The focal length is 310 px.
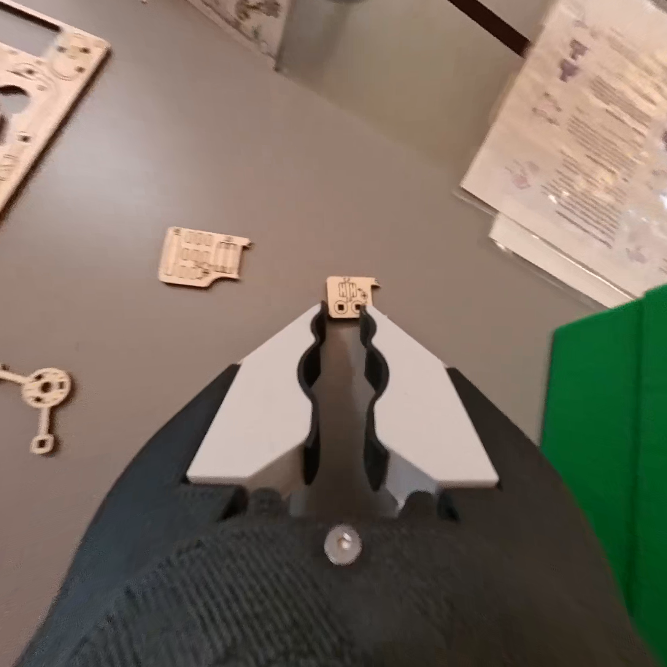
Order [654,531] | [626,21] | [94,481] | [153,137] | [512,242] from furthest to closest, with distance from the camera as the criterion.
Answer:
[626,21] → [512,242] → [153,137] → [94,481] → [654,531]

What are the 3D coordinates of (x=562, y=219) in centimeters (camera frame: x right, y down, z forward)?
(15.0, -7.4, 19.3)

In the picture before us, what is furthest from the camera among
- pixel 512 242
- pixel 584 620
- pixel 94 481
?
pixel 512 242

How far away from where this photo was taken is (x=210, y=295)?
15.0 centimetres

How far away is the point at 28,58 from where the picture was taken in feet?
0.512

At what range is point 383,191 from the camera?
177 millimetres

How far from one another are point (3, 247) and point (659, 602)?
10.93 inches

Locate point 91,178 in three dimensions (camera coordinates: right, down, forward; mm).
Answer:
(-115, -74, 152)

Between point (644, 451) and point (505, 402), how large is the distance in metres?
0.058

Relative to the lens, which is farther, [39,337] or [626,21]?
[626,21]

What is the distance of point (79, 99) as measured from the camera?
0.159m

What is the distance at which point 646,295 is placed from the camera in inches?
4.92

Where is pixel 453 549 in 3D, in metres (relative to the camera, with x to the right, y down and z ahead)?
(0.020, 0.035, 0.049)

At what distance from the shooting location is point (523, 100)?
0.208 meters

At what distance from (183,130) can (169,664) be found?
0.203m

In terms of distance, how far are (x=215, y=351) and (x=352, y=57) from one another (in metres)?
0.201

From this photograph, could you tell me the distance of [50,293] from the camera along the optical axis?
0.139 metres

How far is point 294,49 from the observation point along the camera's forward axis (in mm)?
187

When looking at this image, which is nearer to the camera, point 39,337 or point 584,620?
point 584,620

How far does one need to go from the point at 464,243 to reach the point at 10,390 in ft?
0.747

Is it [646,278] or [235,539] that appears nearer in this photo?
[235,539]

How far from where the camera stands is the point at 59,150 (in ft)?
0.499

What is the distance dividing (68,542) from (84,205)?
5.67 inches
